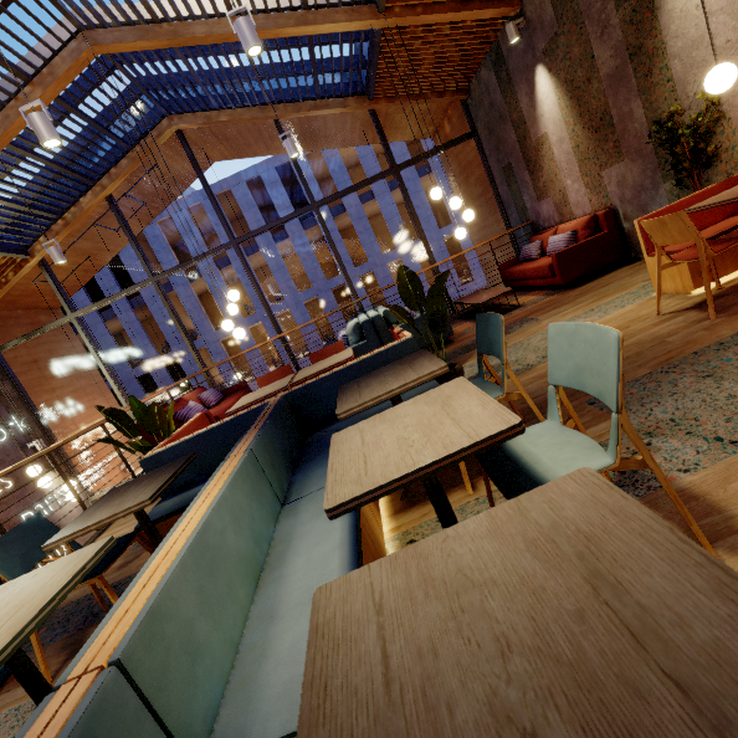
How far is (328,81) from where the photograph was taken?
849 centimetres

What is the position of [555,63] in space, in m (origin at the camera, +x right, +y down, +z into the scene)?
(2.74, -4.45, 5.70)

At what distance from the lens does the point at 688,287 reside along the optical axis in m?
3.63

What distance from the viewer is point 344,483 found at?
1.26m

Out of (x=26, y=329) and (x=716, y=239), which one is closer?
(x=716, y=239)

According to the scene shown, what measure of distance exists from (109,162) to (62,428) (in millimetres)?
6452

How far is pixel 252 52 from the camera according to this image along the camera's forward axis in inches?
140

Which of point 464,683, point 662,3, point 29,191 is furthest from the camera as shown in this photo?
point 29,191

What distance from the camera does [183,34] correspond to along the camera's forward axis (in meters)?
5.72

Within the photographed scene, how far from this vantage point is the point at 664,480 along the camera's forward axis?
1.28 meters

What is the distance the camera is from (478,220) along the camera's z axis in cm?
1091

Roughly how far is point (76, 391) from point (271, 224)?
7.30 meters

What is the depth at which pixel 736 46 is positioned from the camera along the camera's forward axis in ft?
11.5

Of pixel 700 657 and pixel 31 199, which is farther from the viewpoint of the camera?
pixel 31 199

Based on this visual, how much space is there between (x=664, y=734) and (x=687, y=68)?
229 inches

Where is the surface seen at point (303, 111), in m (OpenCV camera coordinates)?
(-1.36, -5.43, 8.39)

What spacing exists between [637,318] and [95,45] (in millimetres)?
7852

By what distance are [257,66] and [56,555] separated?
34.9 feet

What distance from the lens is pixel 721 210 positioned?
386cm

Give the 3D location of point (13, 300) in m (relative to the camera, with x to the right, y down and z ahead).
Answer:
(-8.67, -1.68, 9.93)

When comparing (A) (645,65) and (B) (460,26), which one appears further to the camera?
(B) (460,26)

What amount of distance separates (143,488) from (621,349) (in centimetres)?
253

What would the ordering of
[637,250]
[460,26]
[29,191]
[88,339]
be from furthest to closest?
[88,339]
[29,191]
[460,26]
[637,250]
